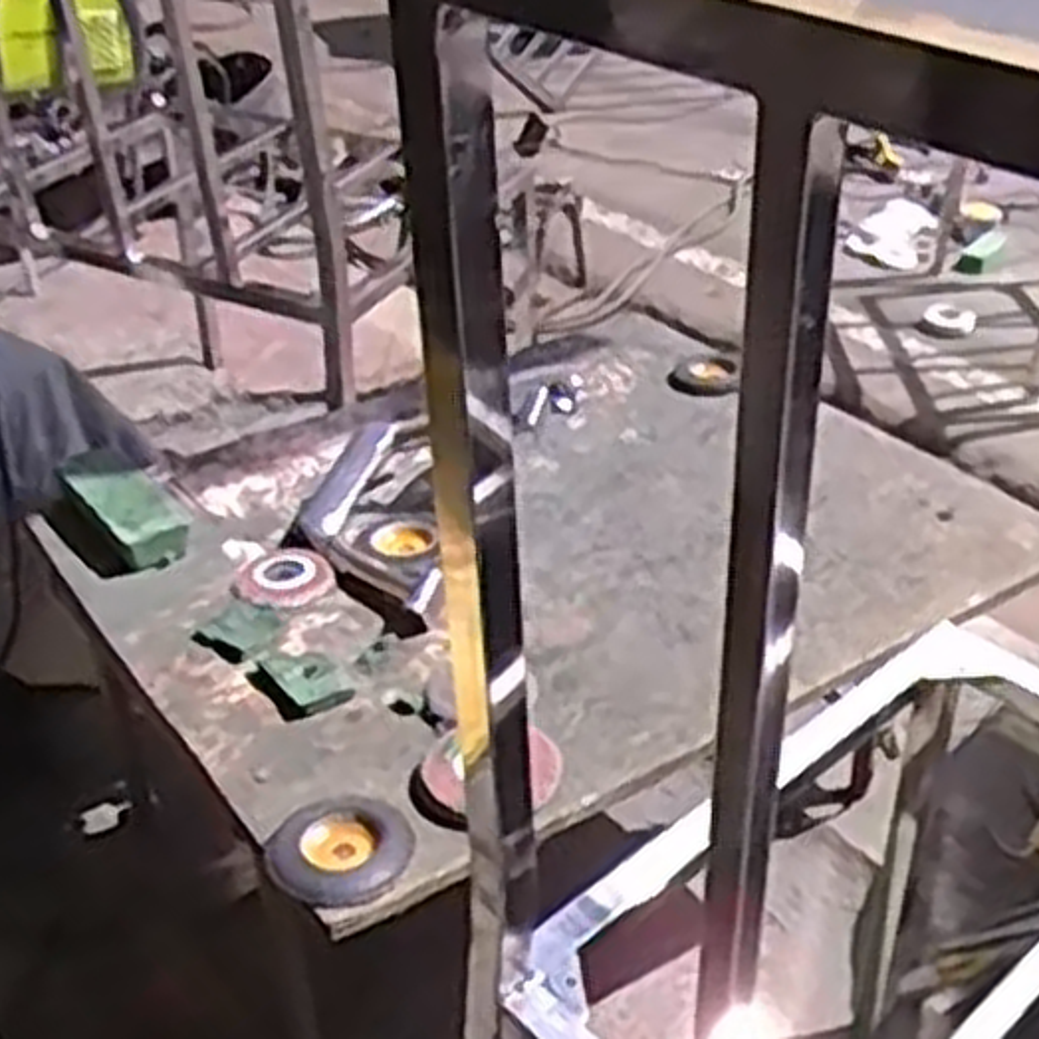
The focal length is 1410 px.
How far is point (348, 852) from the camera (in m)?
0.924
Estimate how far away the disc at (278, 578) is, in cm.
121.5
